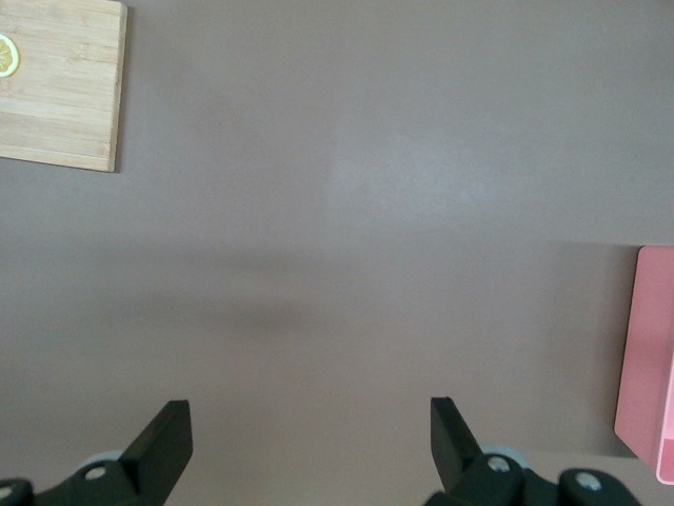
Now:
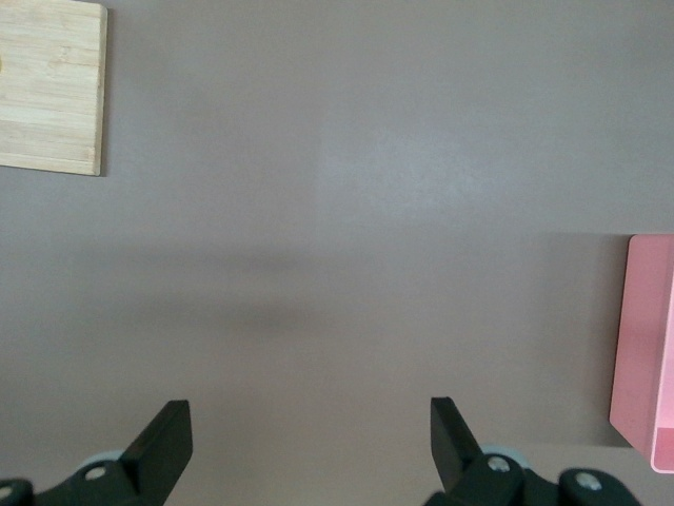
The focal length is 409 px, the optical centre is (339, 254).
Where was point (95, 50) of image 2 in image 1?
[114, 47]
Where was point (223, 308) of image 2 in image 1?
[233, 307]
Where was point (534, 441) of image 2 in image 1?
[538, 448]
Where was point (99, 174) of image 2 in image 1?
[113, 170]
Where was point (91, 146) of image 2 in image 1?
[106, 142]
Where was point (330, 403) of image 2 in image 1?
[336, 405]
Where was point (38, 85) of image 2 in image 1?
[56, 81]
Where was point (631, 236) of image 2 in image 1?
[640, 247]
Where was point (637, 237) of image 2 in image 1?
[646, 248]
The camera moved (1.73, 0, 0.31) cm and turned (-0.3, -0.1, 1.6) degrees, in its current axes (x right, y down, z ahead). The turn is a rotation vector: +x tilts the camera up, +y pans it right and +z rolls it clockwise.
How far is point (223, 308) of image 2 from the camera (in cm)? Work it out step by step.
Match in image 1: (233, 307)
Lens distortion: small
Without the rotation = (233, 307) rotated by (0.3, 0.1, -1.6) degrees = (235, 308)
Shift in x = 235 - 223 = 12 px
Pixels from centre = 235 - 339 = -104 px
Depth = (focal length · move right - pixels from centre · move ahead) / shift = (409 · 1.73 - (-104) · 0.31) / 12 = (707.57 - (-32.24)) / 12 = 739.81 / 12 = 61.7 cm
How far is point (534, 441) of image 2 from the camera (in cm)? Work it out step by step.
Match in image 1: (538, 448)
Lens distortion: small
Without the rotation = (538, 448) rotated by (0.3, 0.1, -1.6) degrees = (544, 440)
Shift in x = 544 - 534 = 10 px
Pixels from centre = 544 - 339 = 205 px
Depth = (focal length · move right - pixels from centre · move ahead) / shift = (409 · 1.73 - 205 · 0.31) / 10 = (707.57 - 63.55) / 10 = 644.02 / 10 = 64.4 cm
